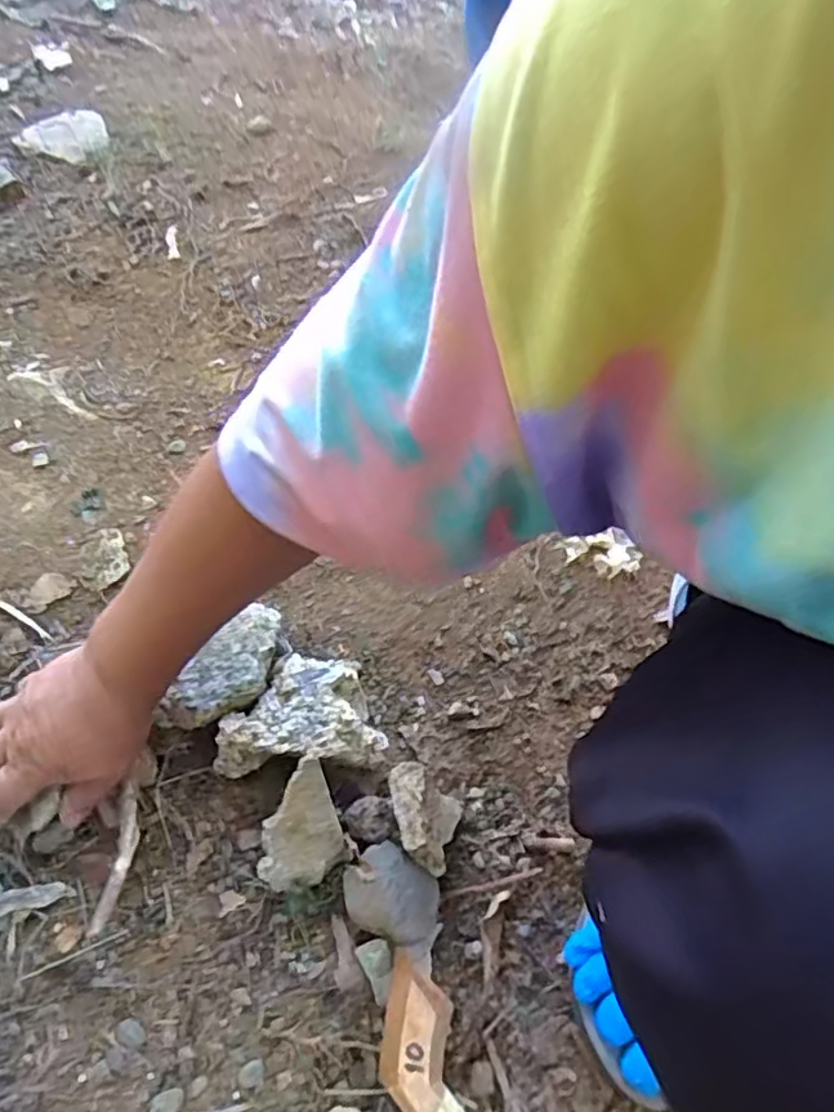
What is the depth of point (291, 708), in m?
0.502
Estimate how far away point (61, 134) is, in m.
0.866
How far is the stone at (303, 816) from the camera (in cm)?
49.0
